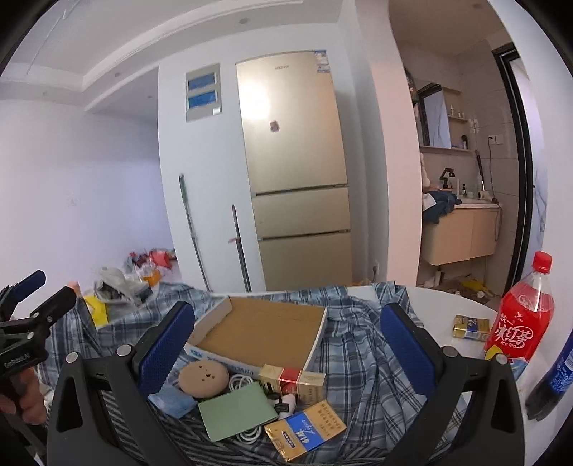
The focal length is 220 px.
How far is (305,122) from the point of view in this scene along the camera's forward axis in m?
1.03

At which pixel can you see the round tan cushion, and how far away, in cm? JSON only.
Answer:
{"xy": [203, 375], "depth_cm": 27.6}

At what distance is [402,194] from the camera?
1.16 metres

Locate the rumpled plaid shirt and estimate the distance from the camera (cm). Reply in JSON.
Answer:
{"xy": [362, 362], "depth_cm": 31.1}

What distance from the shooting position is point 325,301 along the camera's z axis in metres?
0.51

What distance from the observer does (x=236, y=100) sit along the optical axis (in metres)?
1.46

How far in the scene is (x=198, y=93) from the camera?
145.5 centimetres

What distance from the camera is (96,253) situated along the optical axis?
206.3 centimetres

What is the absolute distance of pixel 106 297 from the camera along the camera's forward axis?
0.47m

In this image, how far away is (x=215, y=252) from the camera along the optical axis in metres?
1.83

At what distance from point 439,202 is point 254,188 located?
1125mm

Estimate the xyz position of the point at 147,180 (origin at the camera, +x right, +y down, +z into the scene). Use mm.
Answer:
(-2227, -947, 2942)

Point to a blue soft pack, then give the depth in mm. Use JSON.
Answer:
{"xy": [171, 400], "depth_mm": 227}

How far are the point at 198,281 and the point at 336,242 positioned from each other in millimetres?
1378

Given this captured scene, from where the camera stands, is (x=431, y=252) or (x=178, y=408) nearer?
(x=178, y=408)

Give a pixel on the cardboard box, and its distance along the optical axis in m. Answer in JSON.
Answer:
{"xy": [265, 330], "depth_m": 0.429}

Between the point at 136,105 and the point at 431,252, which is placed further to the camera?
the point at 136,105

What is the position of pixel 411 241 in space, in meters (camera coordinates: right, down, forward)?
(0.795, 0.012, 1.229)

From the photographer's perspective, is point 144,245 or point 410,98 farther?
point 144,245

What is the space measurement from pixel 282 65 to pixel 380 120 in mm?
638

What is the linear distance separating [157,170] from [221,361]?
3752 millimetres
